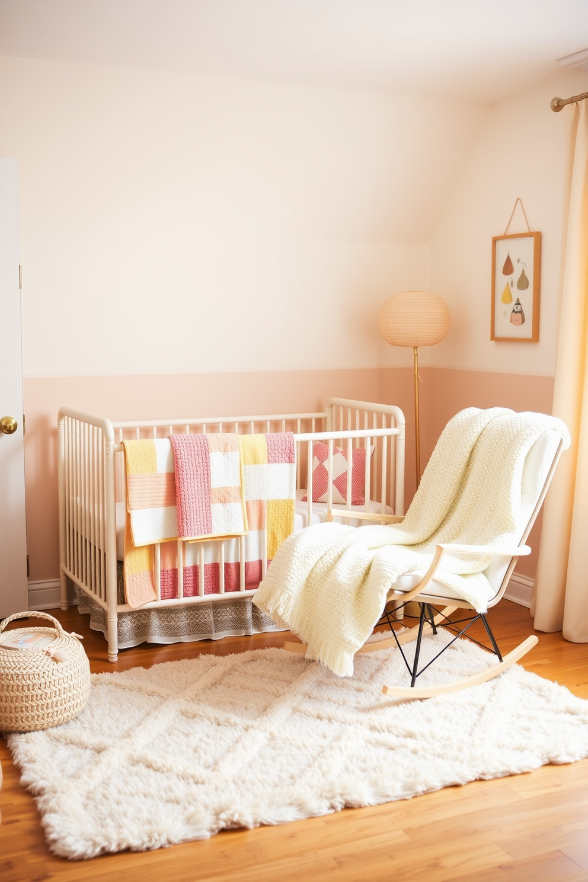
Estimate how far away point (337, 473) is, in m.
3.37
